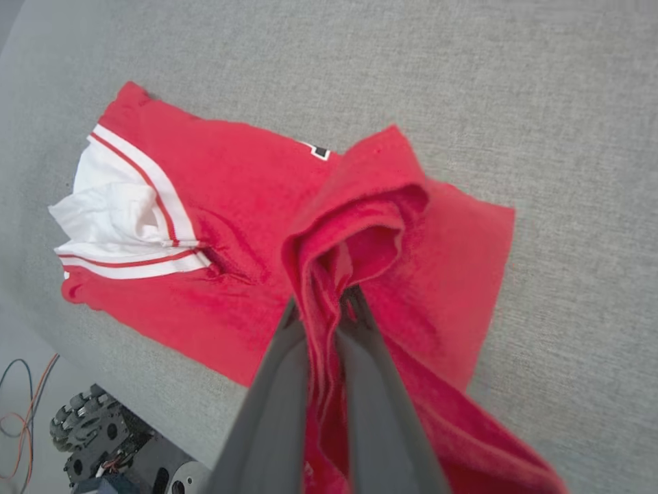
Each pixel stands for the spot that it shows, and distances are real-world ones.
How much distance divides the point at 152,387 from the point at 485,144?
0.914ft

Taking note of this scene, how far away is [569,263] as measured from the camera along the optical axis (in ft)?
0.511

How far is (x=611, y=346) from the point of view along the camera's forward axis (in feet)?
0.480

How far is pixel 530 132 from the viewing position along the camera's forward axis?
0.169 metres

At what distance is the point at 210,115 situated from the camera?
0.810ft

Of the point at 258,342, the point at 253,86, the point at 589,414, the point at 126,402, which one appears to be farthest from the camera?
the point at 126,402

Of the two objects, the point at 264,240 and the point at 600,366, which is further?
the point at 264,240

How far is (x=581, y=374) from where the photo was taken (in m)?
0.149

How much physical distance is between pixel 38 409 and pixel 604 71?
129.6 centimetres

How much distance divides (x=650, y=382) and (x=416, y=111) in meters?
0.166

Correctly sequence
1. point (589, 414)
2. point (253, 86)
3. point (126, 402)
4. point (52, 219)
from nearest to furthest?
point (589, 414) < point (253, 86) < point (126, 402) < point (52, 219)

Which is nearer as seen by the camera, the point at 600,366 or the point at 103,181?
the point at 600,366

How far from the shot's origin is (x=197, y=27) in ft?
0.886

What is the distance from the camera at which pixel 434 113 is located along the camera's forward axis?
0.187 m

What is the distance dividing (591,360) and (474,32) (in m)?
0.176

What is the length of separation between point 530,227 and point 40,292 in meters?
0.427

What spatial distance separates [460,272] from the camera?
6.35 inches

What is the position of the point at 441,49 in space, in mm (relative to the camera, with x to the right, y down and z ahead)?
(64, -112, 192)

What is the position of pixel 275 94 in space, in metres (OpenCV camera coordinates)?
(-0.037, -0.105, 0.228)

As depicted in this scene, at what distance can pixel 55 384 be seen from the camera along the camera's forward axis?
85.7 cm

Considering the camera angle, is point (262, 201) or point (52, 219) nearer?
point (262, 201)

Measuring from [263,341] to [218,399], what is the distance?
0.064 metres

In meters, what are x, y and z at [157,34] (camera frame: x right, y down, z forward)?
(-0.153, -0.190, 0.288)
